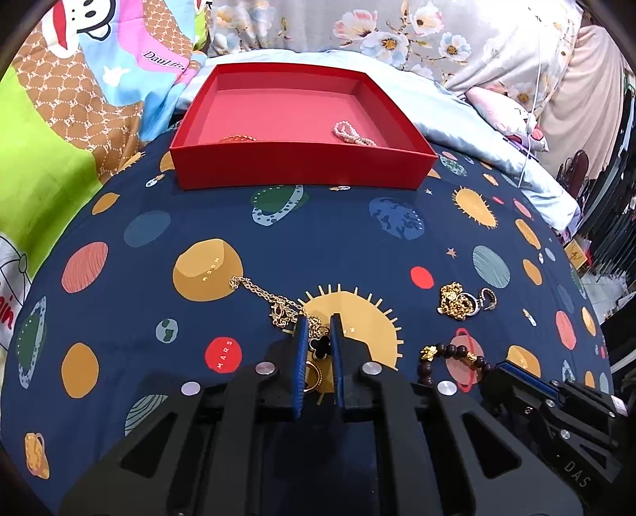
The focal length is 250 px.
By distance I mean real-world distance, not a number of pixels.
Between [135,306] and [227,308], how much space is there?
0.196 ft

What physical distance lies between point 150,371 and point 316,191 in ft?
0.602

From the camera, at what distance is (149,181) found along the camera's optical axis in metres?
0.186

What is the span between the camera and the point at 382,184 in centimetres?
22.7

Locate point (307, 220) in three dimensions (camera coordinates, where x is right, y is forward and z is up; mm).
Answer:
(-8, 182, 28)

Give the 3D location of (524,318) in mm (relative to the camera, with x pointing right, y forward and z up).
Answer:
(182, 153, -53)

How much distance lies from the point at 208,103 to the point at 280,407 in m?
0.338

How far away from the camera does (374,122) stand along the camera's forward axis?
0.305 meters

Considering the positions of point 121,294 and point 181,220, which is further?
point 181,220

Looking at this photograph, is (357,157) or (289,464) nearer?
(289,464)

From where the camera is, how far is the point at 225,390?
0.072m

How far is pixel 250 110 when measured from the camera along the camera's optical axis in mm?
272

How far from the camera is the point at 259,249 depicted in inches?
6.18

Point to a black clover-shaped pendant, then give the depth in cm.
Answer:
[320, 345], 12.2 cm

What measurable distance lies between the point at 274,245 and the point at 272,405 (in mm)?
111

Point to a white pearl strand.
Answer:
[351, 133]

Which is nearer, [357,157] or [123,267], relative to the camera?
[123,267]

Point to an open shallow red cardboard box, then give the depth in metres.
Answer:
[302,166], 0.193 metres

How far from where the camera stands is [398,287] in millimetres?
156

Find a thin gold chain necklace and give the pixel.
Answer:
[270, 298]

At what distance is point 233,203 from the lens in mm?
182
